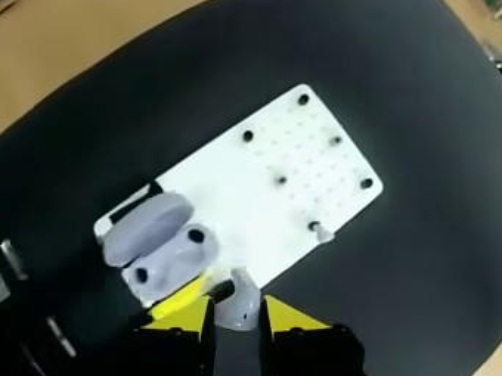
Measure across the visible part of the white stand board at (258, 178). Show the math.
Real span ≈ 15.9 cm
Edges: (227, 130), (307, 253)
Apparent span = sqrt((307 - 227)^2 + (253 - 130)^2) = 147 px
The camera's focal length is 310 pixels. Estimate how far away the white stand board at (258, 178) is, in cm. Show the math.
Distance = focal length * real span / apparent span = 310 * 15.9 / 147 = 33.5 cm
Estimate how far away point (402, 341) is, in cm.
32.5
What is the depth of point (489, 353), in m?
0.331
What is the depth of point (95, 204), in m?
0.323
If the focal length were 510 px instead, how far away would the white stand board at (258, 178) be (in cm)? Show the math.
Distance = focal length * real span / apparent span = 510 * 15.9 / 147 = 55.2 cm
